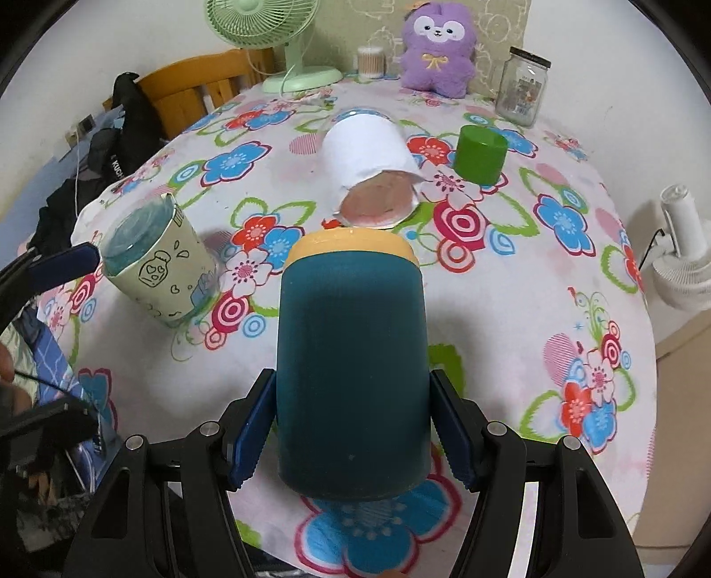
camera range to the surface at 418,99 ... 13.9 in
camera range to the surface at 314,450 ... 3.3 in
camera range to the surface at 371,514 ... 4.3 in
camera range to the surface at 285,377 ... 3.9 in
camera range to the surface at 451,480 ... 4.6 in
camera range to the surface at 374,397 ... 3.5 in
